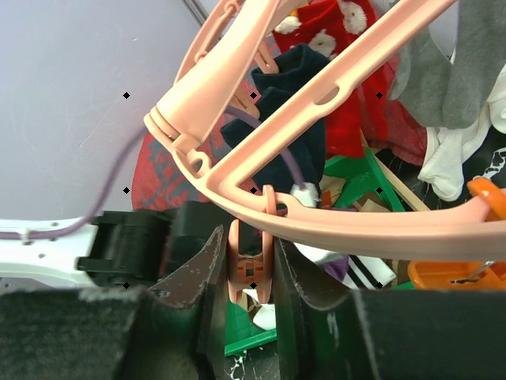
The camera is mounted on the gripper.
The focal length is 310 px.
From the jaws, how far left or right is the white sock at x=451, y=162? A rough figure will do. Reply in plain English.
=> Close to 11 inches to the right.
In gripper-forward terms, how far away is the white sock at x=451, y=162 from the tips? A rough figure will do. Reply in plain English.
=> 10 inches along the approach axis.
